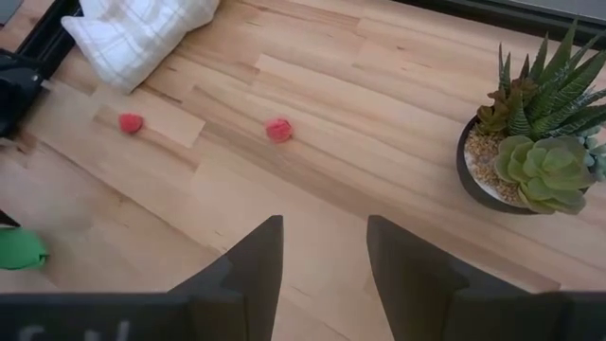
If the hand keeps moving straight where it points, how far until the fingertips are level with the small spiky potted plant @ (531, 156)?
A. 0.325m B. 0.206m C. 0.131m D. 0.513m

C

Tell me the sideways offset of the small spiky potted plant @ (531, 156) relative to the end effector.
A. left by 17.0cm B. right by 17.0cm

B

